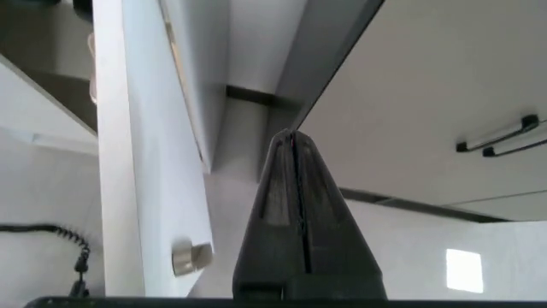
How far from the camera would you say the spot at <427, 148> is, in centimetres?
51 centimetres

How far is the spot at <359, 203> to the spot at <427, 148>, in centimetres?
61 centimetres

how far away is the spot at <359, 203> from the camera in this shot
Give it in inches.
43 inches

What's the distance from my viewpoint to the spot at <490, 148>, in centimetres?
47 centimetres

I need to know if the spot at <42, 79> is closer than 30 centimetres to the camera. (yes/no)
no

